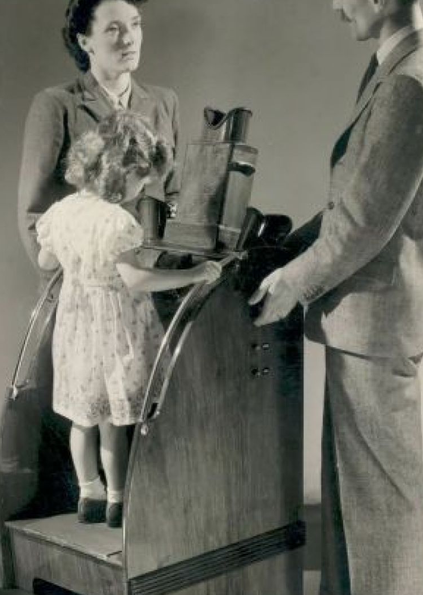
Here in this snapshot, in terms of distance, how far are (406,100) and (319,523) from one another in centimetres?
203

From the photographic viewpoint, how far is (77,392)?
3210mm

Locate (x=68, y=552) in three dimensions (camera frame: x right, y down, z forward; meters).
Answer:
(-0.40, 0.72, 3.21)

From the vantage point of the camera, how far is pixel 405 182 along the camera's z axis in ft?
10.0

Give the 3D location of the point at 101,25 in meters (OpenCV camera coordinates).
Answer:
(-0.34, -0.85, 3.55)

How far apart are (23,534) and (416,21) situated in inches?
73.3

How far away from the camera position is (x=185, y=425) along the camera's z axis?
3.10 meters

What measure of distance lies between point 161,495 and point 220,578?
1.24ft

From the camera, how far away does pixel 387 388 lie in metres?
3.22

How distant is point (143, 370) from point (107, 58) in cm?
104

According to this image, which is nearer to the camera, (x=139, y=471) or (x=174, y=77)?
(x=139, y=471)

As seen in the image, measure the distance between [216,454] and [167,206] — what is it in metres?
0.78

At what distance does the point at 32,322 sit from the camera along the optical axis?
11.0 ft

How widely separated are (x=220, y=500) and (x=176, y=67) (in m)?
1.75

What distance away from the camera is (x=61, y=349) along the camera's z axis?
10.8 feet

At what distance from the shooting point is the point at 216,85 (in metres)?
4.25

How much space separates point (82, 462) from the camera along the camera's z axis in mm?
3312

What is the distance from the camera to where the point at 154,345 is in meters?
3.23

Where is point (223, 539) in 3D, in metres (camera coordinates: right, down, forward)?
(0.04, 0.70, 3.26)

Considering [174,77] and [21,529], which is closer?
[21,529]
